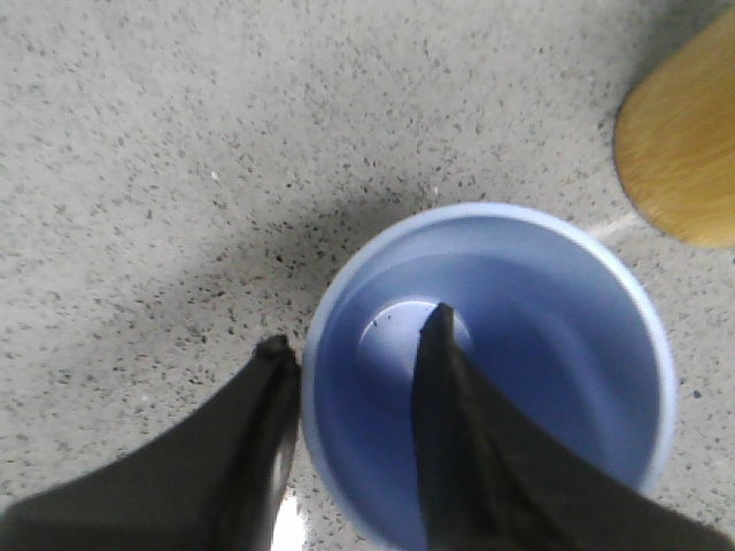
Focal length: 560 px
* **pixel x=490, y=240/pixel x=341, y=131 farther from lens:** pixel x=341, y=131
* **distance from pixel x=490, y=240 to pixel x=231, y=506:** 8.8 centimeters
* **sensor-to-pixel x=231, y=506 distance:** 6.9 centimeters
